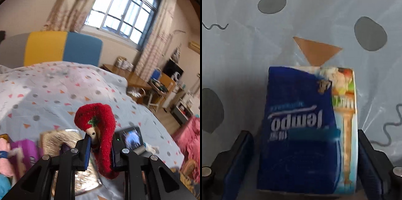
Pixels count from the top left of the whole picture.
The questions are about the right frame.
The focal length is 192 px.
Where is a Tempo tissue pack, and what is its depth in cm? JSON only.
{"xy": [309, 130], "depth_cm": 9.4}
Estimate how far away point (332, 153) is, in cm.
8.9
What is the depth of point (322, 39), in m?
0.148
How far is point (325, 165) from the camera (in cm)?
8.6
